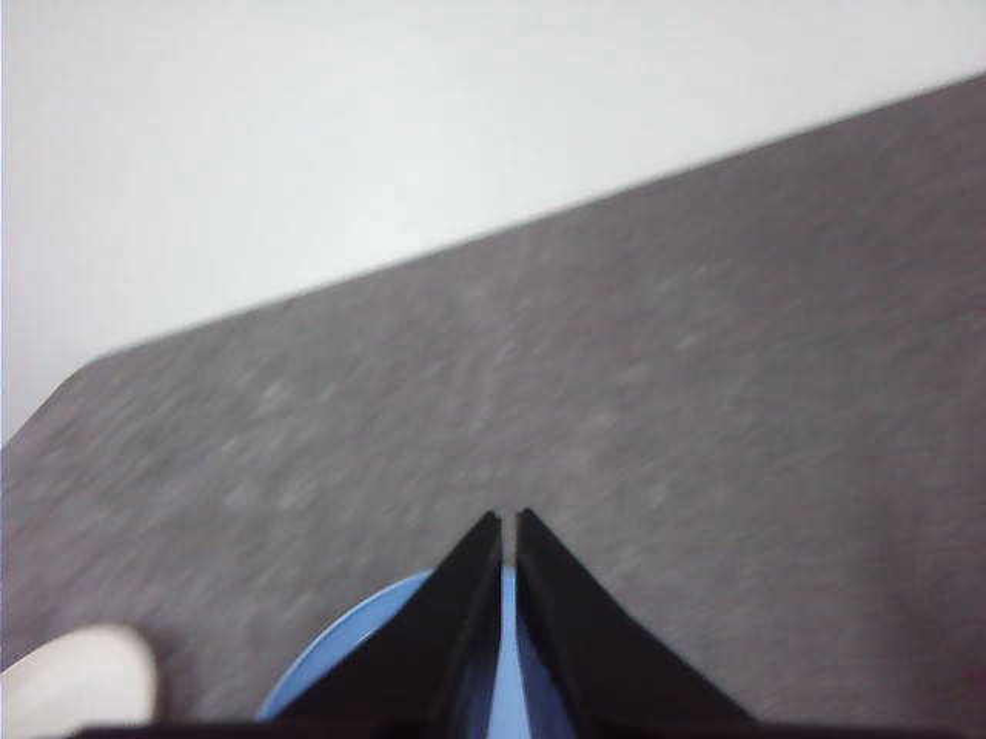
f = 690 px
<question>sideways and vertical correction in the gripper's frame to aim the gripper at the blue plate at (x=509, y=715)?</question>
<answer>right 0.1 centimetres, down 20.0 centimetres</answer>
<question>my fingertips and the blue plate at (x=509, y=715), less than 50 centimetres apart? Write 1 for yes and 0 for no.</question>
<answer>1</answer>
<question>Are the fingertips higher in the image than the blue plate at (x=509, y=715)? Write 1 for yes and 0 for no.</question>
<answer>1</answer>
